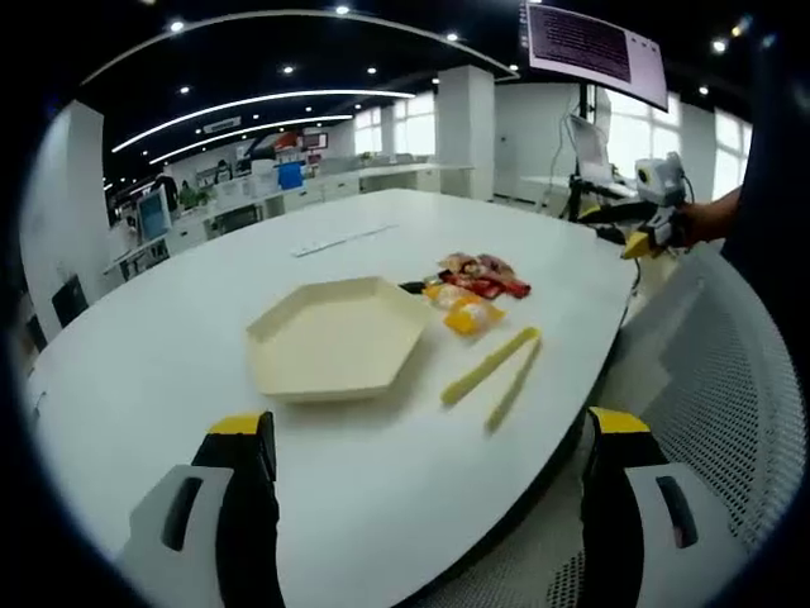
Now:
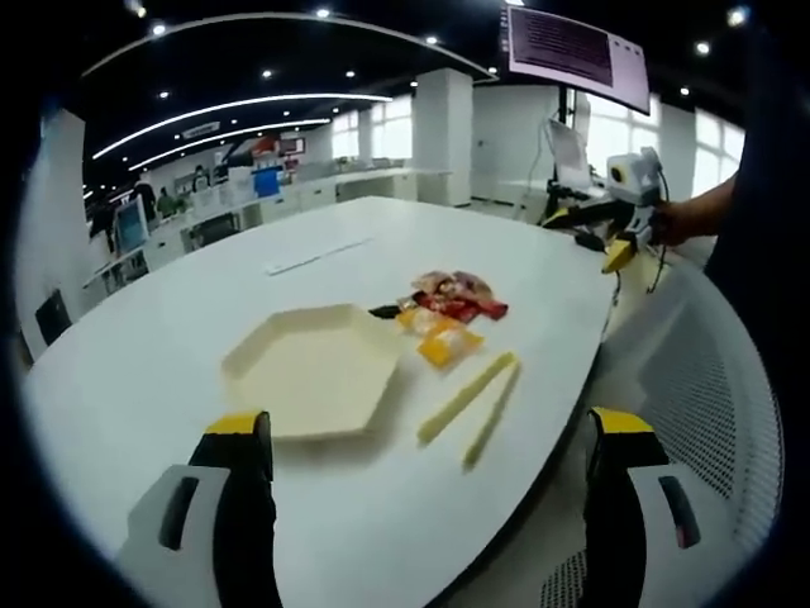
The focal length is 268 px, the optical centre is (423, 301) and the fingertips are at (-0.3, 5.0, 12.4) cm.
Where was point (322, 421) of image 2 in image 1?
[345, 380]
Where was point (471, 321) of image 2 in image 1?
[495, 298]
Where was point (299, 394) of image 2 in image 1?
[323, 357]
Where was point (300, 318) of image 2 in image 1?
[328, 289]
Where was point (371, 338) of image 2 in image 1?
[397, 308]
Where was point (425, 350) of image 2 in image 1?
[451, 321]
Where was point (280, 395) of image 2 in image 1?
[303, 359]
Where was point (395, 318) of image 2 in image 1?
[421, 292]
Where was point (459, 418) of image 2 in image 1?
[482, 385]
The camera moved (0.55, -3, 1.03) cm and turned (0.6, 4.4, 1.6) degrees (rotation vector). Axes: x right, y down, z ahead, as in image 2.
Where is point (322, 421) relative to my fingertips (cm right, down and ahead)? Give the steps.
Match in image 1: (345, 380)
Lens distortion: too large to triangulate
Estimated depth ≈ 21.9 cm
Right of the camera ≈ -9.5 cm
Down from the camera ≈ 11.2 cm
From the fingertips = (right, down, depth) − fingertips = (-9.5, 11.2, 21.9) − (-0.3, 5.0, 12.4) = (-9.2, 6.2, 9.5) cm
Is that point where the fingertips would close? no
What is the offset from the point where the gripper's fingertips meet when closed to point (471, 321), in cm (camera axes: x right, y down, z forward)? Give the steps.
Match in image 1: (495, 298)
Lens distortion: small
With the camera's turn undone = (495, 298) rotated by (-0.6, -4.4, -1.6) degrees = (473, 299)
Parallax in y = 299 − 321 = -22 px
Pixels from centre = 299 − 301 = -2 px
Depth = (focal length × move down − pixels from centre × move ahead) ÷ parallax = (268 × (-3) − (-2) × 1.03) ÷ (-22) = (-804 − (-2.06)) ÷ (-22) = -801.94 ÷ (-22) = 36.5 cm
Right of the camera = (x − centre x) × depth ÷ focal length = (471 − 423) × 36.5 ÷ 268 = 6.5 cm
Down from the camera = (y − centre y) × depth ÷ focal length = (321 − 301) × 36.5 ÷ 268 = 2.7 cm
From the fingertips = (right, down, depth) − fingertips = (6.5, 2.7, 36.5) − (-0.3, 5.0, 12.4) = (6.8, -2.3, 24.1) cm
Is that point where the fingertips would close? no
